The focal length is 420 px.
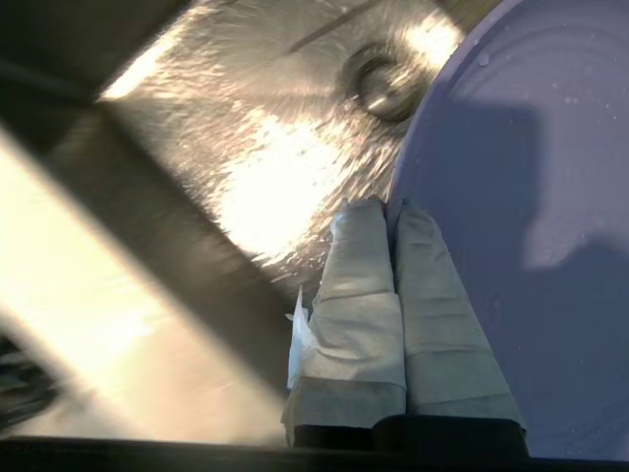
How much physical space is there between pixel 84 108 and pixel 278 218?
25.7cm

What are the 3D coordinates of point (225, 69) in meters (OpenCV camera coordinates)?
(-0.111, -0.207, 0.534)

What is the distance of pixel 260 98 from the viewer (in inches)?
21.13

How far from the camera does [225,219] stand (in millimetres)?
544

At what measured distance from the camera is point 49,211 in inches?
12.88

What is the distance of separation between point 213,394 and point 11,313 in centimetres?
16.3

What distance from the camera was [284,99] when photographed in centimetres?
53.6

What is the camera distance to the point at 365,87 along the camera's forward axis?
20.96 inches

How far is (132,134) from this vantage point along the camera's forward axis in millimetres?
538

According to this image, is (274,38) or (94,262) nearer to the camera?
(94,262)

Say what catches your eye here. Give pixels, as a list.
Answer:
- plate [579,229]

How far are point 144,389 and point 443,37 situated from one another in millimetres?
502

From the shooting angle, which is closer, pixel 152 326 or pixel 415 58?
pixel 152 326

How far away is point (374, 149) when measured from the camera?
539mm

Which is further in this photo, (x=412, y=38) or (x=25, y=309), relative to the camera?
(x=412, y=38)

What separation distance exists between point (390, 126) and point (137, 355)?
1.270 feet

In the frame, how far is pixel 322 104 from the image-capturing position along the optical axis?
0.536 m

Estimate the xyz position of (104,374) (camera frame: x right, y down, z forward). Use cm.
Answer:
(-16.3, 10.8, 33.8)
